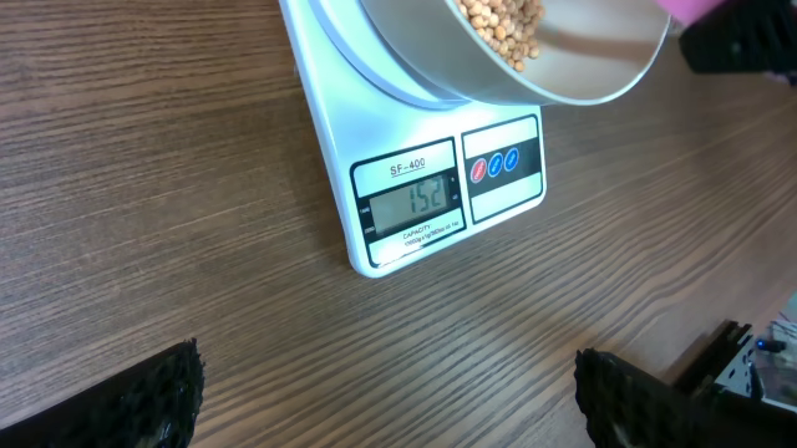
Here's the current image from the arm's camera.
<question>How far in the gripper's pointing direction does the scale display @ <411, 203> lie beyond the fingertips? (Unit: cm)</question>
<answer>12.7 cm</answer>
